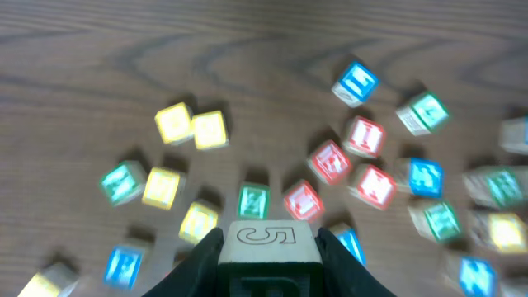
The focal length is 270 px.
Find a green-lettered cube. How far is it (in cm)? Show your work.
Position in the image: (253, 199)
Endpoints: (239, 200), (268, 203)
Apparent size = √((268 − 239)² + (203 − 200)²) = 29 px
True size ≈ 2.9 cm
Distance = focal length × true size / apparent size = 270 × 2.9 / 29 = 27.0 cm
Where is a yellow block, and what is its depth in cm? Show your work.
Position in the image: (208, 122)
Endpoints: (206, 113), (212, 147)
Apparent size = √((212 − 206)² + (147 − 113)²) = 35 px
True size ≈ 3.6 cm
Distance = focal length × true size / apparent size = 270 × 3.6 / 35 = 27.8 cm
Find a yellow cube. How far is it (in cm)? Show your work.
Position in the image: (173, 118)
Endpoints: (169, 107), (182, 141)
Apparent size = √((182 − 169)² + (141 − 107)²) = 36 px
True size ≈ 3.6 cm
Distance = focal length × true size / apparent size = 270 × 3.6 / 36 = 27.0 cm
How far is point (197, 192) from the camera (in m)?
0.295
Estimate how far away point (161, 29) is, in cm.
30.5
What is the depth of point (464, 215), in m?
0.298
